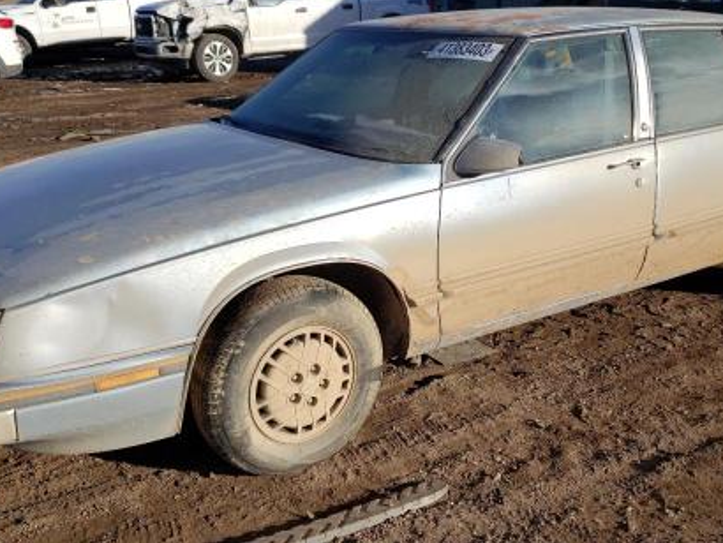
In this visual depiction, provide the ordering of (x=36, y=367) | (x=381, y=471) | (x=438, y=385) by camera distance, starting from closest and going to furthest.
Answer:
1. (x=36, y=367)
2. (x=381, y=471)
3. (x=438, y=385)

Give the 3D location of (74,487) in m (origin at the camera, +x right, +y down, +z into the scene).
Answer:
(-1.03, 0.78, 3.18)

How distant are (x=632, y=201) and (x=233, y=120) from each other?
1.93 metres

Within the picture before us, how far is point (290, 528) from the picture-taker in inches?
114

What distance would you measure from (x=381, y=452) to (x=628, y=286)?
155cm

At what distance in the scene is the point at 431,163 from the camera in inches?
133

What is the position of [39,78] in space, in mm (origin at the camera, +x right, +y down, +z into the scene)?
(-6180, -3718, 16946)

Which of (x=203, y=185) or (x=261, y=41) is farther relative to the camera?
(x=261, y=41)

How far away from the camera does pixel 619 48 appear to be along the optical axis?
3938mm

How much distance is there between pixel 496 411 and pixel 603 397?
20.1 inches

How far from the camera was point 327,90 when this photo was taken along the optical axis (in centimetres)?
406

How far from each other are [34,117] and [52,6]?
273 inches

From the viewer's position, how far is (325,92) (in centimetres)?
405

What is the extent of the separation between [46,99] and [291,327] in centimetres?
1204

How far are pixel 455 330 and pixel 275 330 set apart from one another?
869 mm

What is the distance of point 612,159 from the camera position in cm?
381

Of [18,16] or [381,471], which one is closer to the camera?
[381,471]

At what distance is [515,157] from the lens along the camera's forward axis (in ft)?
10.9

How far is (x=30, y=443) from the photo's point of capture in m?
2.75

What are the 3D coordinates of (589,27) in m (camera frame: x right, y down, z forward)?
(1.03, -1.11, 3.87)

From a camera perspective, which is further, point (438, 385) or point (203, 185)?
point (438, 385)

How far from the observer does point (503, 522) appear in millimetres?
2908

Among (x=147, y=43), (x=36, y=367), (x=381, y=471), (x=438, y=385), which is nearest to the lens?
(x=36, y=367)
